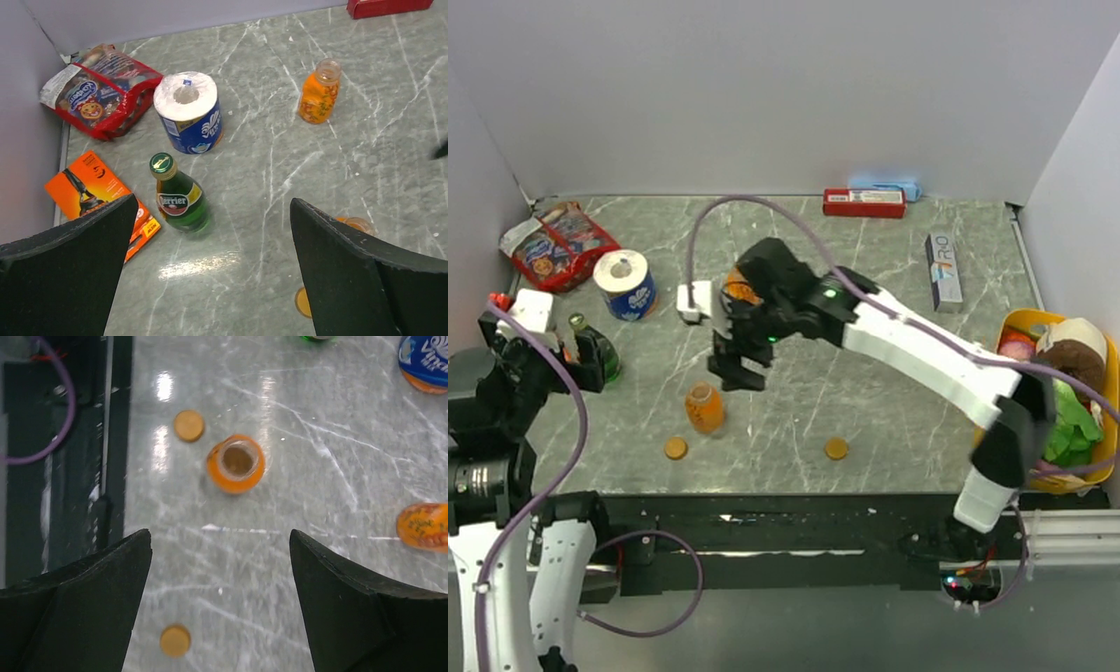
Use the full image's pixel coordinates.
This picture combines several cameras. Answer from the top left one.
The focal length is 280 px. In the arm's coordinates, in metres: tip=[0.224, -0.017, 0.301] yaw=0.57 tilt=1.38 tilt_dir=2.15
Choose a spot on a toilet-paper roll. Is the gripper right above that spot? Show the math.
Toilet-paper roll: at (187, 112)
Going straight down, the gripper lands at: (231, 275)
Gap right in the picture ≈ -0.063 m
Gap up in the picture ≈ 0.223 m
Picture right, in the arm's axes = (cos(yaw), sin(yaw)) = (cos(0.57), sin(0.57)) = (0.842, 0.540)
Picture up, in the arm's axes = (-sin(yaw), cos(yaw)) = (-0.540, 0.842)
Move = gap right * picture right + gap up * picture up = -0.063 * (0.842, 0.540) + 0.223 * (-0.540, 0.842) = (-0.173, 0.154) m
New position = tip + move = (0.224, -0.017) + (-0.173, 0.154) = (0.051, 0.137) m
Distance to move = sqrt((-0.173)^2 + 0.154^2) = 0.232 m
Lined up (within 0.02 m)? 0.232 >= 0.02, so no
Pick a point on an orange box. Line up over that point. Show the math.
Orange box: at (98, 192)
Going straight down, the gripper lands at: (231, 275)
Gap right in the picture ≈ -0.222 m
Gap up in the picture ≈ 0.127 m
Picture right, in the arm's axes = (cos(yaw), sin(yaw)) = (cos(0.57), sin(0.57)) = (0.842, 0.540)
Picture up, in the arm's axes = (-sin(yaw), cos(yaw)) = (-0.540, 0.842)
Move = gap right * picture right + gap up * picture up = -0.222 * (0.842, 0.540) + 0.127 * (-0.540, 0.842) = (-0.256, -0.013) m
New position = tip + move = (0.224, -0.017) + (-0.256, -0.013) = (-0.032, -0.030) m
Distance to move = sqrt((-0.256)^2 + (-0.013)^2) = 0.256 m
Lined up before moving (within 0.02 m)? 0.256 >= 0.02, so no
